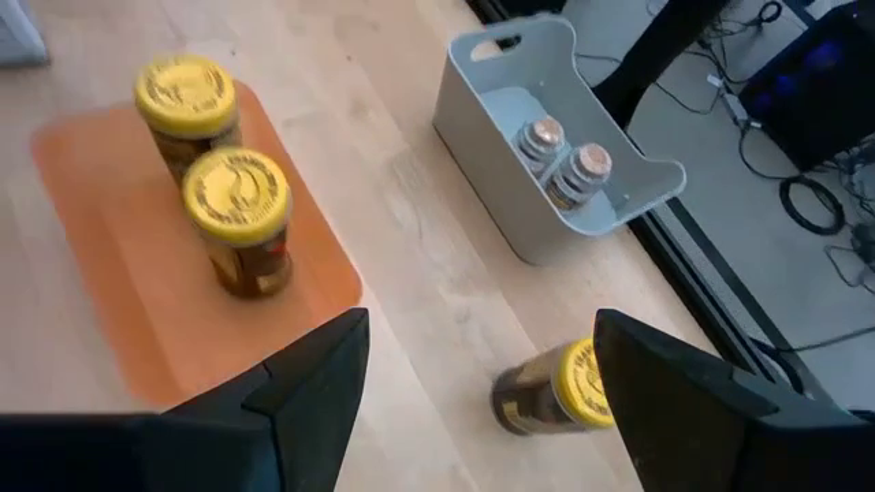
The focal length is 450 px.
Query: What's the z-distance of the grey bin from the camera (metres)? Number only.
Result: 0.450
Query: Roughly how far is the jar at <235, 189> from the grey bin at <502, 90> in the actual scene (metres)? Number only.
Result: 0.313
Query: What depth does the camera see the jar at <235, 189> at (metres)? Number only.
Result: 0.217
Query: Measure the width of the jar at <235, 189> from the image. (in metres) Number only.
Result: 0.047
